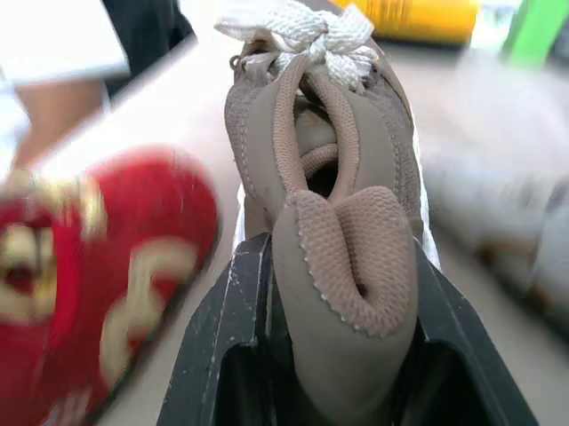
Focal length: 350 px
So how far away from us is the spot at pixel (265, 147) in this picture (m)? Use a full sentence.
The z-distance from the camera to the spot at pixel (265, 147) is 0.088 meters.
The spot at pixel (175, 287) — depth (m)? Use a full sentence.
The depth of the spot at pixel (175, 287) is 0.143 meters.
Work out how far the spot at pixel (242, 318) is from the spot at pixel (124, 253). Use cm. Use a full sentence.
Measured point to point, the spot at pixel (242, 318) and the spot at pixel (124, 253) are 7.5 centimeters apart.
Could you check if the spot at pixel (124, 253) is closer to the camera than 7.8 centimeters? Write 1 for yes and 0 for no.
0
